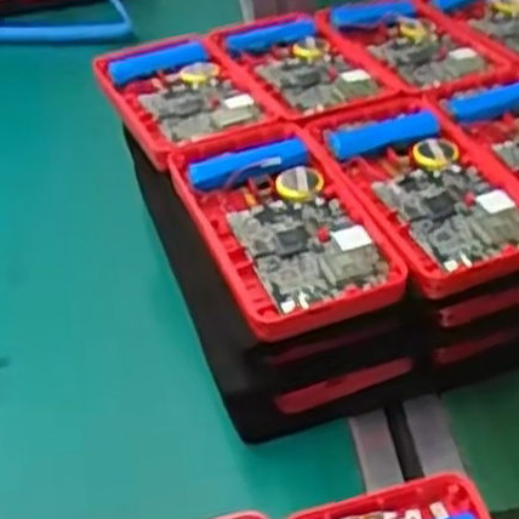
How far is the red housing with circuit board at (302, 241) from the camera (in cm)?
38.2
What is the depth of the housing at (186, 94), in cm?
46.1
